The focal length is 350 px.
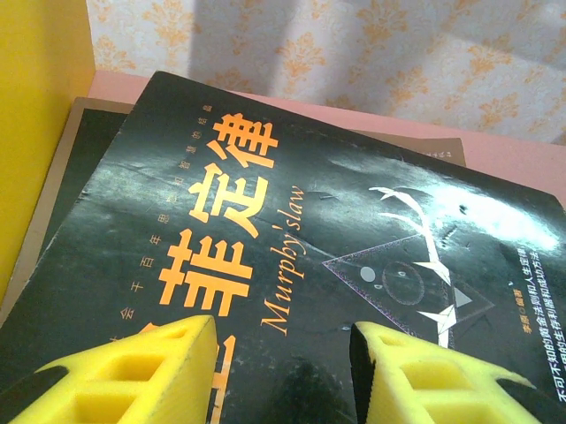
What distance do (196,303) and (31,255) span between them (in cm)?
6.3

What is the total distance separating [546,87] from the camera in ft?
1.45

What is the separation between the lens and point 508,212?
161 mm

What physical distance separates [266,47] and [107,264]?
0.36 metres

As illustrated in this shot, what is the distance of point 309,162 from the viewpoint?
145mm

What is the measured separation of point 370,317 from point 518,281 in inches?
2.82

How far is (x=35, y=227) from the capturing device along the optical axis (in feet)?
0.40

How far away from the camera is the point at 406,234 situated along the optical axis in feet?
0.46

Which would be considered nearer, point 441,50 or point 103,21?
point 103,21

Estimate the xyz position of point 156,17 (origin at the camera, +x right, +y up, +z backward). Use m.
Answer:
(-0.129, 0.206, -0.363)

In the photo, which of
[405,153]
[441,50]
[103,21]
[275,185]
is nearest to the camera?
[275,185]

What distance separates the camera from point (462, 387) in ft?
0.21

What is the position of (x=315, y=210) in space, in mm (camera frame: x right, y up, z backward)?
(14, 1, -133)

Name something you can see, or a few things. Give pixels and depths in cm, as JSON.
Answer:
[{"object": "black book", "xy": [292, 238], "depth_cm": 12.4}, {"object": "yellow side panel", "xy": [35, 115], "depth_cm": 11.9}, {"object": "brown book", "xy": [75, 146], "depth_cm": 14.4}, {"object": "pink board", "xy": [531, 150], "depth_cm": 27.7}]

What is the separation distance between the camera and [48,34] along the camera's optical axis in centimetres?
12.5

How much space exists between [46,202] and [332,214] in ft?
0.35

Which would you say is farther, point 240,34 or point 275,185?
point 240,34

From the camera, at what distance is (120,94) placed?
0.19m
